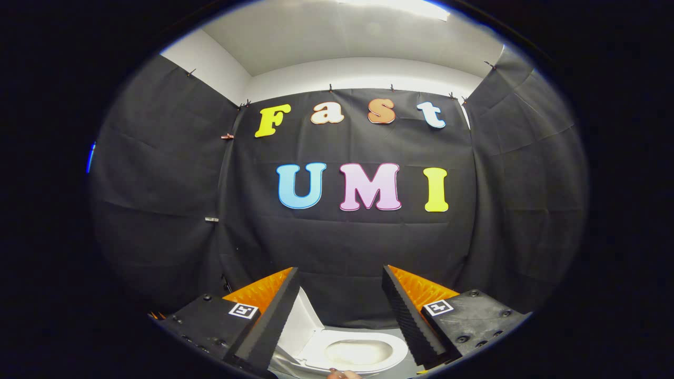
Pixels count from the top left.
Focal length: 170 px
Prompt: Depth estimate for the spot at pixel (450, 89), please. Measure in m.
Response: Depth: 1.080 m.

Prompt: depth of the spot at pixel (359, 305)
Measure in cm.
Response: Roughly 85.8 cm.

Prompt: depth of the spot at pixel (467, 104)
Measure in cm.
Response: Its depth is about 92.9 cm.

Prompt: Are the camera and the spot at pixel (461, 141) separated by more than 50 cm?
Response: Yes

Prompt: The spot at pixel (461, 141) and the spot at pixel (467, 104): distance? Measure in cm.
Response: About 45.2 cm apart.

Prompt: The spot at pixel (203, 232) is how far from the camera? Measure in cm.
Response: Estimated at 84.2 cm.

